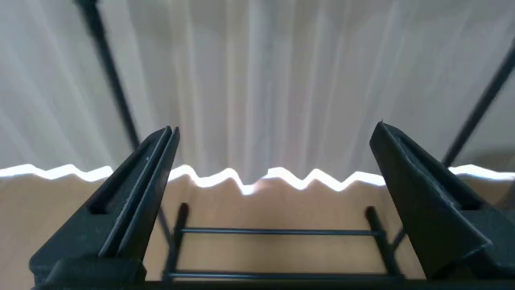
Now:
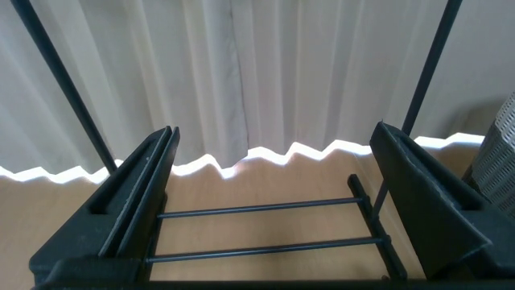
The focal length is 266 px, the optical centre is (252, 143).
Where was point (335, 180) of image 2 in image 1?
[352, 211]
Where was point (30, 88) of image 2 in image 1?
[74, 96]
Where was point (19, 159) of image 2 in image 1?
[51, 158]
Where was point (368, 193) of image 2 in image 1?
[385, 228]
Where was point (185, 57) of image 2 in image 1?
[223, 81]
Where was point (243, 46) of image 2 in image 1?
[280, 76]
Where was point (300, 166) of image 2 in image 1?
[318, 193]
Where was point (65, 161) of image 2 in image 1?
[96, 161]
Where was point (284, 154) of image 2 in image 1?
[303, 178]
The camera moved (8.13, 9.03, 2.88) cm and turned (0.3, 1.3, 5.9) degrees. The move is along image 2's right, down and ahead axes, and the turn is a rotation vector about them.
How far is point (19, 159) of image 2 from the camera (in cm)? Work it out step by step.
Same point in image 1: (51, 158)
Lens distortion: small
Without the rotation = (51, 158) rotated by (-0.3, -1.3, -5.9) degrees = (44, 181)
Parallax in x = 44 − 19 = 25 px
Pixels from centre = 44 − 252 = -208 px
Depth = (focal length × move right − pixels from centre × move ahead) ÷ parallax = (266 × 8.13 − (-208) × 2.88) ÷ 25 = (2162.58 − (-599.04)) ÷ 25 = 2761.62 ÷ 25 = 110.5 cm
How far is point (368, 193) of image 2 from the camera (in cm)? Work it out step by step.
Same point in image 1: (385, 228)
Lens distortion: small
Without the rotation = (385, 228) rotated by (-0.3, -1.3, -5.9) degrees = (386, 215)
Parallax in y = 215 − 193 = 22 px
Pixels from centre = 215 − 143 = 72 px
Depth = (focal length × move down − pixels from centre × move ahead) ÷ parallax = (266 × 9.03 − 72 × 2.88) ÷ 22 = (2401.98 − 207.36) ÷ 22 = 2194.62 ÷ 22 = 99.8 cm
